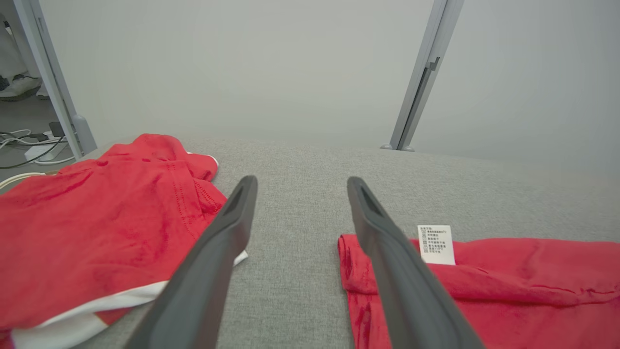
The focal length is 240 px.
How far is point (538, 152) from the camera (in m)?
0.75
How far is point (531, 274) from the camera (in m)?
0.19
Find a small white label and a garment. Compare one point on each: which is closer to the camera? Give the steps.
Small white label: pixel (433, 235), depth ≈ 20.6 cm
Garment: pixel (533, 287), depth ≈ 18.3 cm
Compare the depths: 18.3 < 20.6
Closer: garment
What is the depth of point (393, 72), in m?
0.63
